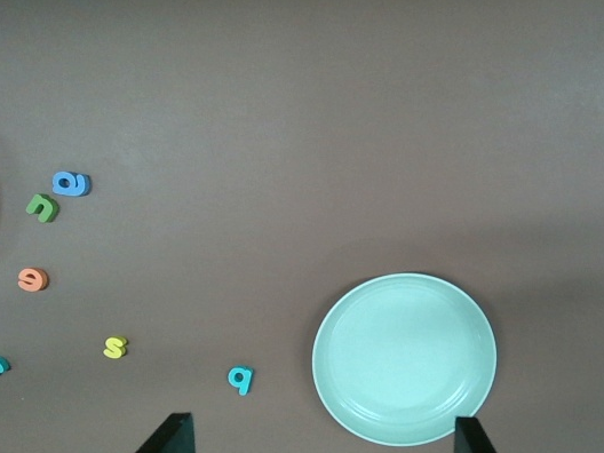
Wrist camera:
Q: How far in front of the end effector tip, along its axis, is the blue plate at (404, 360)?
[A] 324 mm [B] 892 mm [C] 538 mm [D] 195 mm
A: A
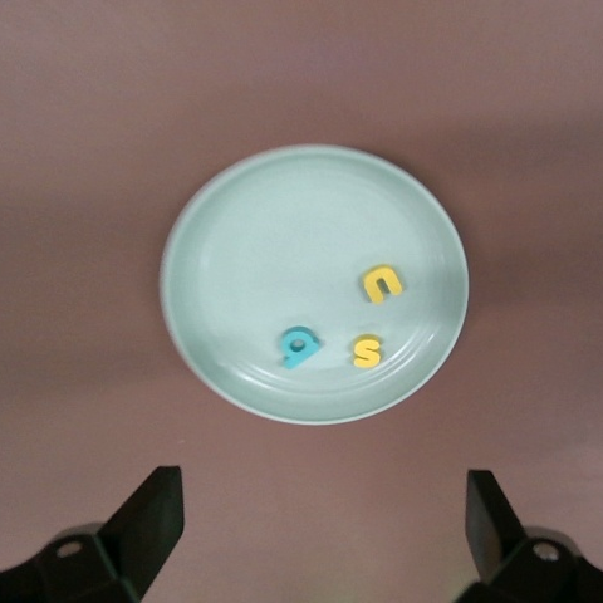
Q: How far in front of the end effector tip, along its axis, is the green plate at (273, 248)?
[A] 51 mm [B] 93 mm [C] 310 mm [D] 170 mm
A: D
